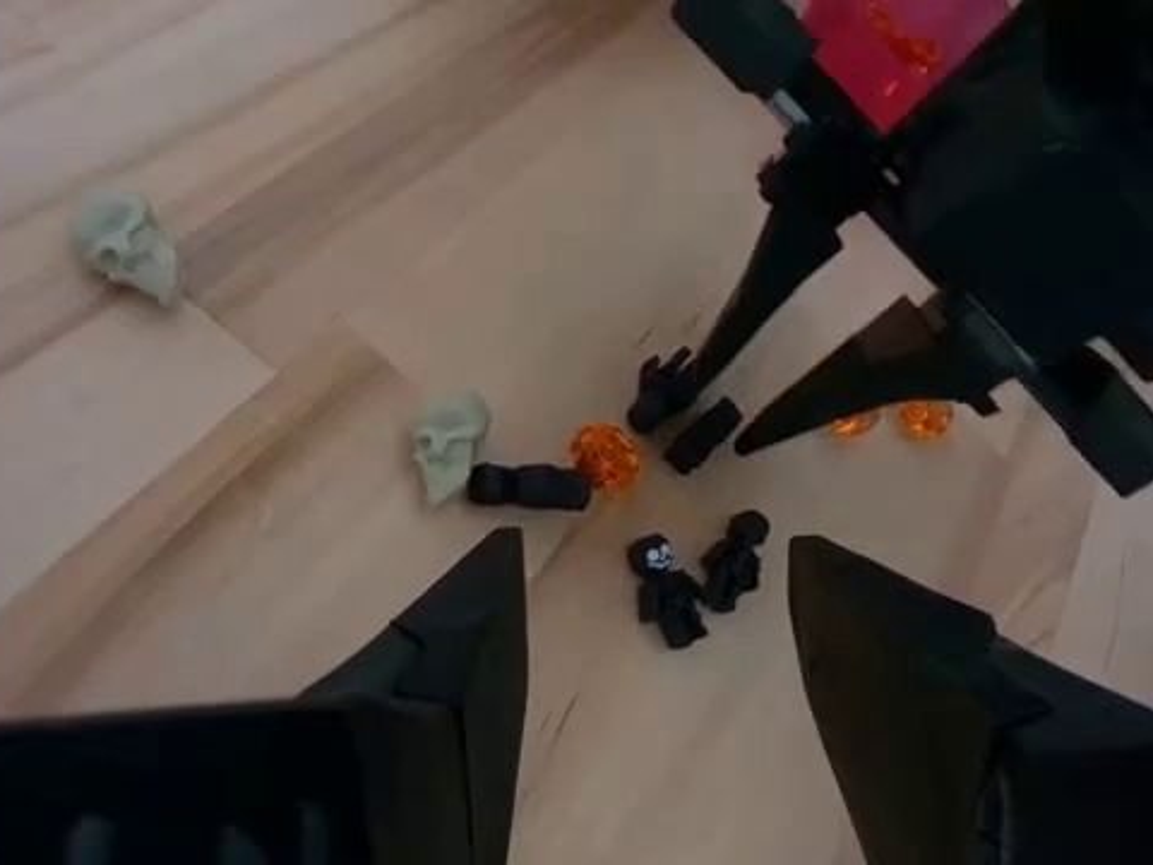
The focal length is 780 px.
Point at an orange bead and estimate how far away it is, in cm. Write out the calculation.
Location: (606, 457)
Edge pixels: (580, 431), (632, 483)
Apparent size = sqrt((632 - 580)**2 + (483 - 431)**2) = 74 px
Actual size ~ 2.3 cm
Distance = focal length * actual size / apparent size = 780 * 2.3 / 74 = 24.2 cm
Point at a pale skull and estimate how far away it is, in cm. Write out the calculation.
Location: (121, 241)
Edge pixels: (114, 282), (148, 208)
Apparent size = sqrt((148 - 114)**2 + (282 - 208)**2) = 81 px
Actual size ~ 2.1 cm
Distance = focal length * actual size / apparent size = 780 * 2.1 / 81 = 20.2 cm
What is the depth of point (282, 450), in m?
0.212
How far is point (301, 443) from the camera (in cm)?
21.5
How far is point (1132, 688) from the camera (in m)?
0.326
